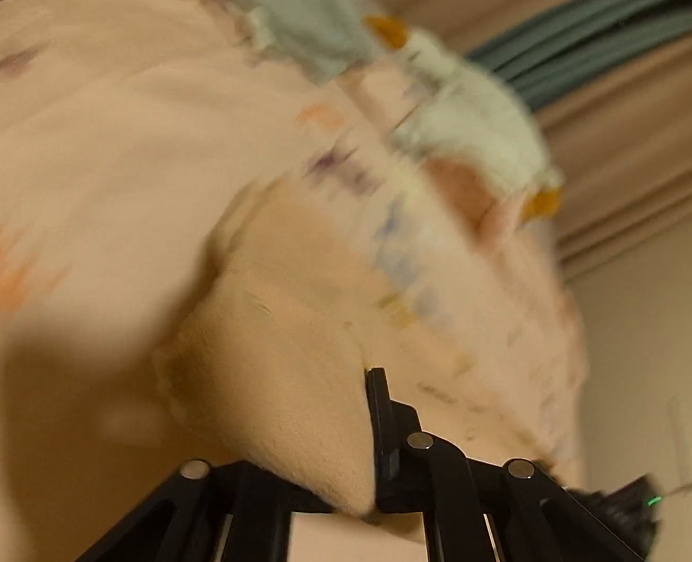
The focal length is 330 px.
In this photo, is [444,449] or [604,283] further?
[604,283]

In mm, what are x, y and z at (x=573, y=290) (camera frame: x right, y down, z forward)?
(1275, 41, 1527)

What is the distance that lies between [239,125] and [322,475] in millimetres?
298

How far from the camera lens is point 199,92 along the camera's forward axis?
252mm

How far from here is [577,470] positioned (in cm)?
62.1

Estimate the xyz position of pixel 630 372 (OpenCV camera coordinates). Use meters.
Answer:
(1.284, 0.398, 1.027)

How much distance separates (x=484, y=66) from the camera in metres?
1.04

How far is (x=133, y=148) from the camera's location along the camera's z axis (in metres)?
0.19

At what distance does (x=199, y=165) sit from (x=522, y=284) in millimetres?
711

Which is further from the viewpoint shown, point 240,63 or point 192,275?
point 240,63

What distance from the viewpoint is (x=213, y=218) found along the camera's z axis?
21.6cm

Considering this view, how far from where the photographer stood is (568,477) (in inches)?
21.64

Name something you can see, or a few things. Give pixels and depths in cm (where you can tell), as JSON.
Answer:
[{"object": "pale blue cloth", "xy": [303, 10]}, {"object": "small peach fleece garment", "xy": [276, 365]}, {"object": "white plush duck", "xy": [473, 111], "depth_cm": 60.1}, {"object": "pink printed bedsheet", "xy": [96, 143], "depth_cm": 16.5}]

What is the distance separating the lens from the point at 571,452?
629mm

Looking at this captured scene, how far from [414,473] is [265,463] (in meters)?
0.04

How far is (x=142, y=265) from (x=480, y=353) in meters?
0.43

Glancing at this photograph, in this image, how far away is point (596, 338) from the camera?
4.157 feet

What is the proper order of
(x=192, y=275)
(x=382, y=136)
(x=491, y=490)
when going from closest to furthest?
(x=491, y=490) → (x=192, y=275) → (x=382, y=136)
